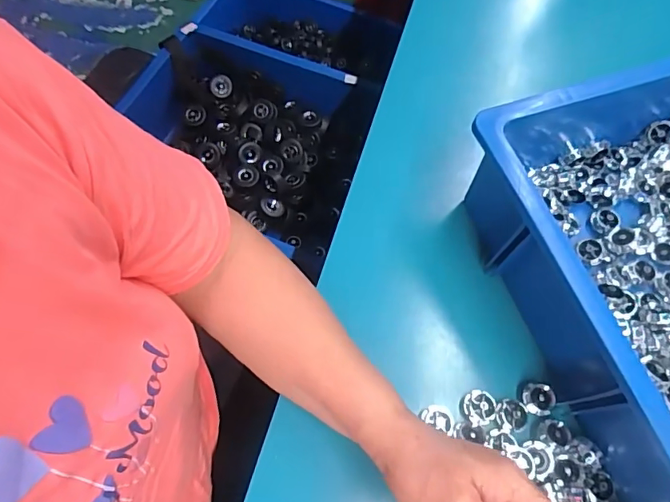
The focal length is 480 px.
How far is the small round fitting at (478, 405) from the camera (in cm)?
37.5
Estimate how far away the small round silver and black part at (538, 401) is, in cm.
37.7
